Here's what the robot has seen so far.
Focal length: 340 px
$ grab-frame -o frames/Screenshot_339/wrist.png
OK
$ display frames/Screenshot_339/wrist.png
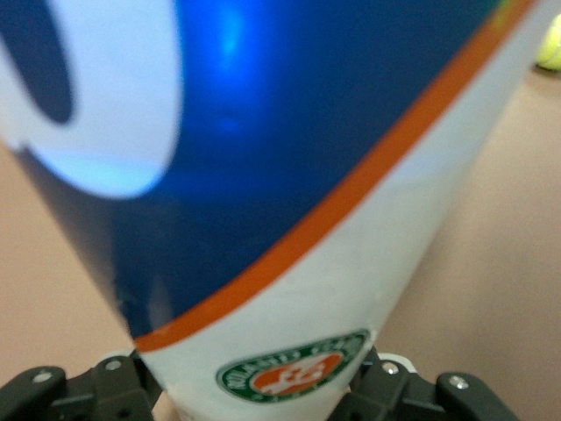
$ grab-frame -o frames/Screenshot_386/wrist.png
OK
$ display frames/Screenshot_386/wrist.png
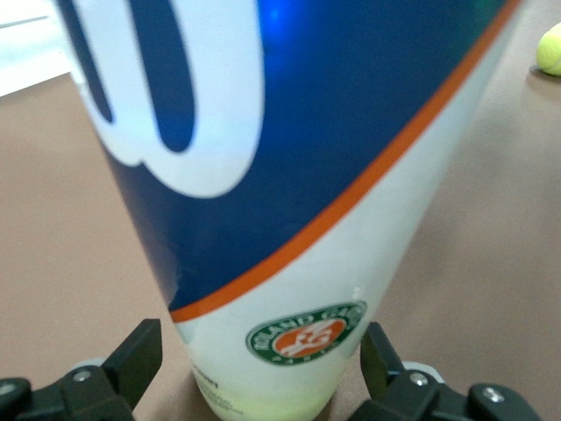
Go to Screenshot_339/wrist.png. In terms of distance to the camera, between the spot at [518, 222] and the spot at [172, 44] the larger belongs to the spot at [518, 222].
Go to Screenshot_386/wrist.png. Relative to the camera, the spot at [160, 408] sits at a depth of 16.9 cm.
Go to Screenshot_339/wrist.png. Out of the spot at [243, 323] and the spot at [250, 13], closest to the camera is the spot at [250, 13].
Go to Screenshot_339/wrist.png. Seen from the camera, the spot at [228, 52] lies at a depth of 8.6 cm.
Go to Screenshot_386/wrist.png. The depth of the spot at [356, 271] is 7.9 cm.
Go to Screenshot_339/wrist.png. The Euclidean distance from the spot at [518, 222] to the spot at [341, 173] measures 24.5 cm.
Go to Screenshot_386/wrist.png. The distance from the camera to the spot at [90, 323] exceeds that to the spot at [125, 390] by 8.0 cm.
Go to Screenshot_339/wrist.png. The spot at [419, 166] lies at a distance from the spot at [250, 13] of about 7.2 cm.
